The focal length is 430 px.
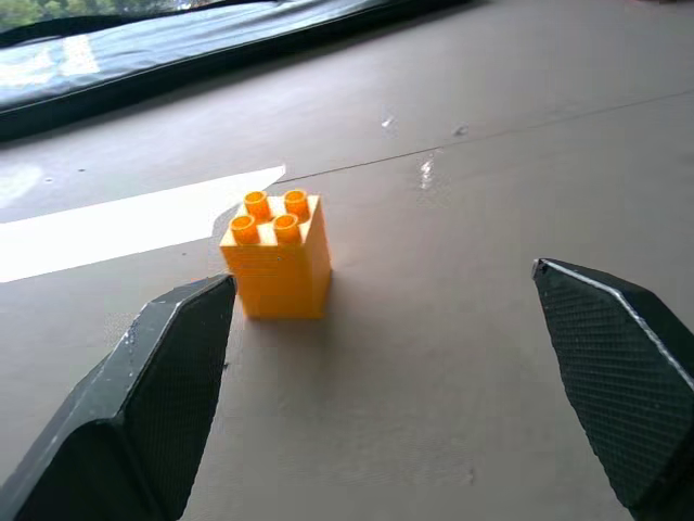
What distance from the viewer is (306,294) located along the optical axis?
0.169m

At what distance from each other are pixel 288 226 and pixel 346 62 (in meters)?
0.339

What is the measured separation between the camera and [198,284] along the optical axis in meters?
0.089

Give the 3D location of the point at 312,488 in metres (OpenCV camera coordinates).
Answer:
(-0.010, 0.065, 0.122)

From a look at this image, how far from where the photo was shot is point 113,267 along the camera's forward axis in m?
0.210

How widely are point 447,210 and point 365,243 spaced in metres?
0.047

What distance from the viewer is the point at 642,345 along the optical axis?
0.065 m

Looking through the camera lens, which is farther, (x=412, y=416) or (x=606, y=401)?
(x=412, y=416)

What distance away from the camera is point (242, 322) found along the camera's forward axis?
7.08 inches

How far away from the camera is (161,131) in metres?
0.349

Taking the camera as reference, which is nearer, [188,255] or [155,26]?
[188,255]

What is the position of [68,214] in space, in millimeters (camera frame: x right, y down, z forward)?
(-171, -29, 260)

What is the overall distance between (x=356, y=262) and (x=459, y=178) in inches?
3.42

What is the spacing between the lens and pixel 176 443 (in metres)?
0.070

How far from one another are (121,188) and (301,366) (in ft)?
0.656

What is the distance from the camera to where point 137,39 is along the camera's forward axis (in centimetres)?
46.2

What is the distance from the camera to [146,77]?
40.2 centimetres

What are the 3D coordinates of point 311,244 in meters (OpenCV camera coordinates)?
(-0.013, -0.007, 0.164)

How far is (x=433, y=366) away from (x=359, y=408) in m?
0.030

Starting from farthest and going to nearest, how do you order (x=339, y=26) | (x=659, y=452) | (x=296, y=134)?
(x=339, y=26) → (x=296, y=134) → (x=659, y=452)

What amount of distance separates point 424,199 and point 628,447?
17.1cm

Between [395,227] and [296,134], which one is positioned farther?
[296,134]

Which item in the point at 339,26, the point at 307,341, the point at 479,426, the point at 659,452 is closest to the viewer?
the point at 659,452
